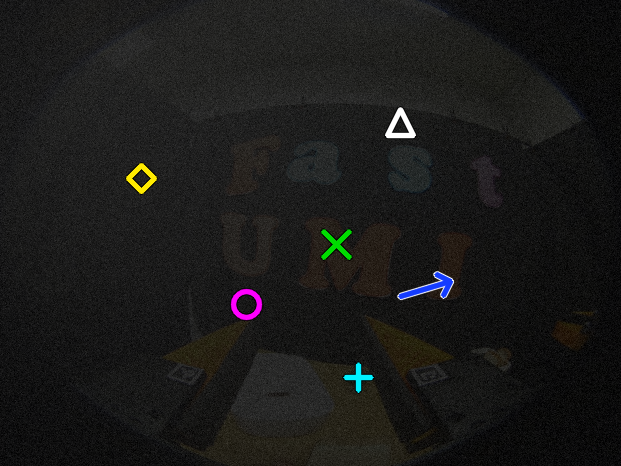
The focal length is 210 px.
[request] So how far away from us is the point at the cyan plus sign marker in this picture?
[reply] 496 mm.
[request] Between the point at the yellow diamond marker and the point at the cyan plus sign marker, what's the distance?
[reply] 1224 mm.
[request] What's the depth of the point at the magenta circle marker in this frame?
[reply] 891 mm.
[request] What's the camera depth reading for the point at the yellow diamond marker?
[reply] 667 mm.
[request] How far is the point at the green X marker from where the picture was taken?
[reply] 773 mm.
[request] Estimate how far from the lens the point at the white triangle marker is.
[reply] 726 mm.
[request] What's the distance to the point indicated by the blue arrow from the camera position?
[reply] 645 mm.
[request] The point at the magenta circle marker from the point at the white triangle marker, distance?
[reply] 1178 mm.
